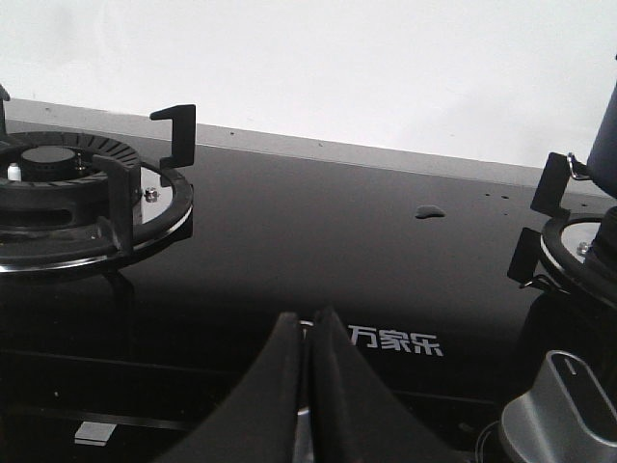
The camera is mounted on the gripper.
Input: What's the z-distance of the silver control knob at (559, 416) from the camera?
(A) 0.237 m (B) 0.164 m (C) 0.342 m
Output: (B)
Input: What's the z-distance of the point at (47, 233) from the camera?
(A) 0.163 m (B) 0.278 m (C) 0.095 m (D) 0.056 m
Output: (B)
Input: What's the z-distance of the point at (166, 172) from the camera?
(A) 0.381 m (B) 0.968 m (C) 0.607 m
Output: (A)
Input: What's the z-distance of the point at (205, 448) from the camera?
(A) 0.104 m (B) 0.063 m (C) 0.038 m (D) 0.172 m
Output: (B)
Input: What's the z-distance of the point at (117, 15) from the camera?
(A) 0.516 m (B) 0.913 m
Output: (A)
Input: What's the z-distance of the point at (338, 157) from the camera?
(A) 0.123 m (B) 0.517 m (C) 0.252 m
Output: (B)
